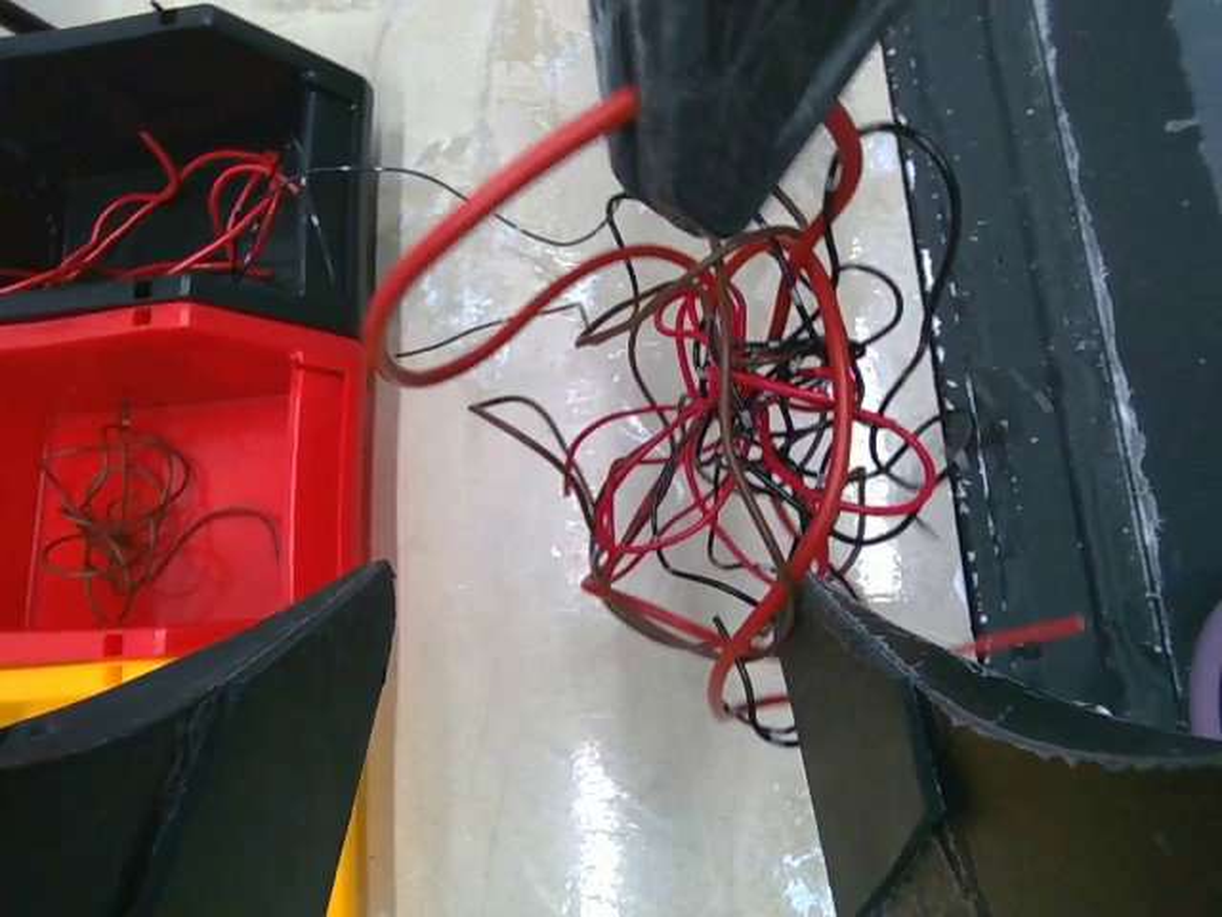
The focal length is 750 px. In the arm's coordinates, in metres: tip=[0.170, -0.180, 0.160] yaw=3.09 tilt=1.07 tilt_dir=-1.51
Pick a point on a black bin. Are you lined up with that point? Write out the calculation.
Black bin: pixel (197, 77)
Going straight down, the gripper lands at: (667, 607)
Gap right in the picture ~ -0.183 m
Gap up in the picture ~ 0.211 m
Picture right, in the arm's axes = (cos(yaw), sin(yaw)) = (cos(3.09), sin(3.09)) = (-0.999, 0.052)
Picture up, in the arm's axes = (-sin(yaw), cos(yaw)) = (-0.052, -0.999)
Move = gap right * picture right + gap up * picture up = -0.183 * (-0.999, 0.052) + 0.211 * (-0.052, -0.999) = (0.172, -0.220) m
Target = tip + move = (0.170, -0.180) + (0.172, -0.220) = (0.342, -0.400) m
Distance to move = sqrt(0.172**2 + (-0.220)**2) = 0.279 m
Lined up (within 0.02 m)? 0.279 >= 0.02, so no
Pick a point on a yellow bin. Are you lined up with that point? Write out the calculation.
Yellow bin: pixel (31, 692)
Going straight down, the gripper lands at: (667, 607)
Gap right in the picture ~ -0.197 m
Gap up in the picture ~ -0.029 m
Picture right, in the arm's axes = (cos(yaw), sin(yaw)) = (cos(3.09), sin(3.09)) = (-0.999, 0.052)
Picture up, in the arm's axes = (-sin(yaw), cos(yaw)) = (-0.052, -0.999)
Move = gap right * picture right + gap up * picture up = -0.197 * (-0.999, 0.052) + (-0.029) * (-0.052, -0.999) = (0.198, 0.019) m
Target = tip + move = (0.170, -0.180) + (0.198, 0.019) = (0.368, -0.161) m
Distance to move = sqrt(0.198**2 + 0.019**2) = 0.199 m
Lined up (within 0.02 m)? 0.199 >= 0.02, so no
